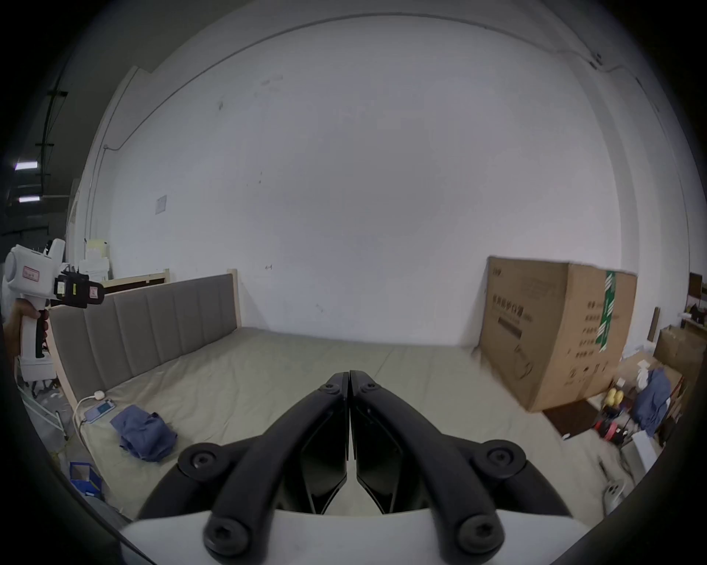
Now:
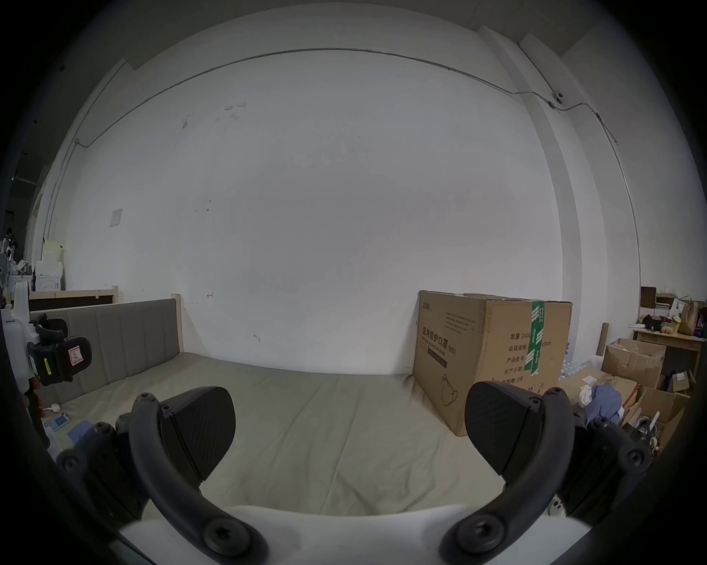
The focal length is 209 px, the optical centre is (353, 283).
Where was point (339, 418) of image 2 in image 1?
[411, 389]
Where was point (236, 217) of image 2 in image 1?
[293, 187]
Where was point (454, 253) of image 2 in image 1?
[521, 218]
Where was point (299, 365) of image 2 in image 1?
[364, 335]
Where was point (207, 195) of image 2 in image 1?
[258, 169]
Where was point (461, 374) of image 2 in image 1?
[538, 344]
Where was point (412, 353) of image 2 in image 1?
[479, 324]
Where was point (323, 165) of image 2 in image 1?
[379, 129]
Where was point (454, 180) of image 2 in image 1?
[514, 142]
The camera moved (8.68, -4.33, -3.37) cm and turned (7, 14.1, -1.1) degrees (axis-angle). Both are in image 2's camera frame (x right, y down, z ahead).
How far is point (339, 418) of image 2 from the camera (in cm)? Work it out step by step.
In image 1: (411, 389)
Lens distortion: too large to triangulate
Depth ≈ 67.9 cm
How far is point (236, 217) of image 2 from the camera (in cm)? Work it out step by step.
In image 1: (293, 187)
Lens distortion: too large to triangulate
Depth ≈ 109.1 cm
